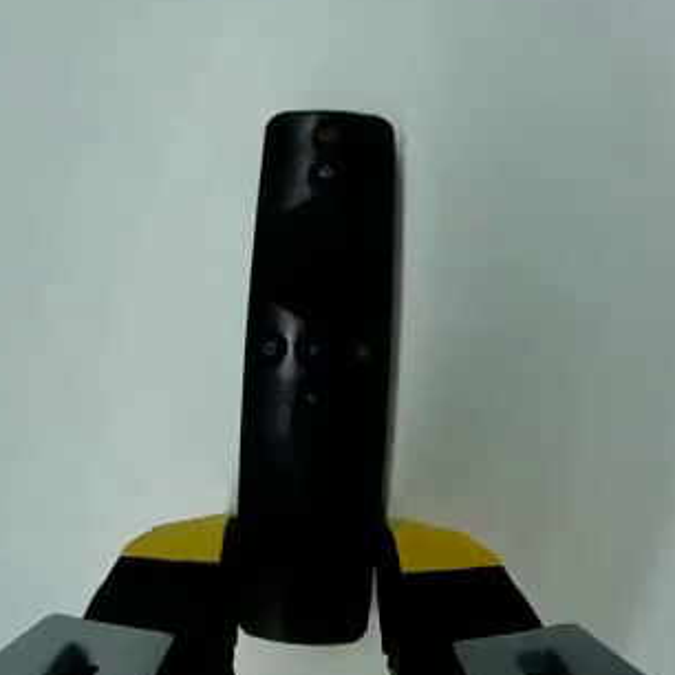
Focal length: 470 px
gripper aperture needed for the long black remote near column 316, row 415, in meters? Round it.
Close to 0.04 m.

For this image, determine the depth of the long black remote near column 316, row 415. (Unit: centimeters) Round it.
The long black remote near column 316, row 415 sits about 11 cm away.

